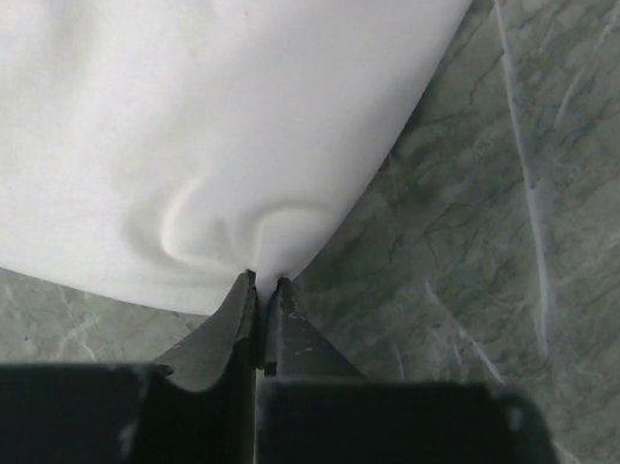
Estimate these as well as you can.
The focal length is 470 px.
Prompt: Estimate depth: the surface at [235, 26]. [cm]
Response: The surface at [235, 26] sits 14.1 cm from the camera.

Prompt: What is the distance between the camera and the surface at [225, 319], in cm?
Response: The range from the camera to the surface at [225, 319] is 10.3 cm.

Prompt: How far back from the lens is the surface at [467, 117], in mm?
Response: The camera is separated from the surface at [467, 117] by 149 mm.

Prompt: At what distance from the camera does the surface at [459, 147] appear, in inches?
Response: From the lens, the surface at [459, 147] is about 5.9 in away.

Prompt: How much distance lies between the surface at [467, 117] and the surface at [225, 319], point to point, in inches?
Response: The straight-line distance between the surface at [467, 117] and the surface at [225, 319] is 3.9 in.

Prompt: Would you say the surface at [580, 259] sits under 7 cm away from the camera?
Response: no

